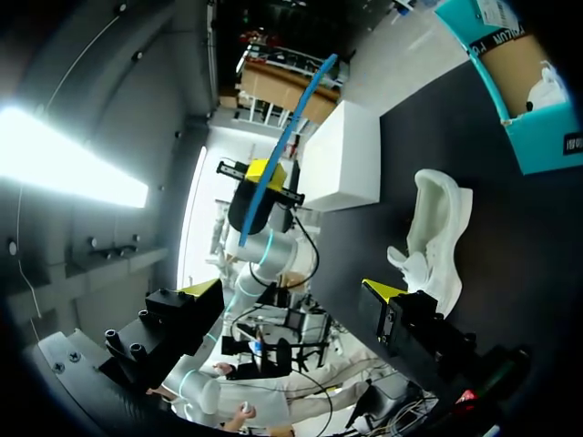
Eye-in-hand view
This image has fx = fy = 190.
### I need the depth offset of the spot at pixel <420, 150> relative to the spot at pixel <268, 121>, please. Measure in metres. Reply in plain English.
Around -4.48 meters, I think.

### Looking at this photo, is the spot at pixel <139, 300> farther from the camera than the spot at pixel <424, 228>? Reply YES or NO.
YES

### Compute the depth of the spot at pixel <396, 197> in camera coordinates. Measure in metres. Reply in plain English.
The camera is 0.45 meters from the spot at pixel <396, 197>.

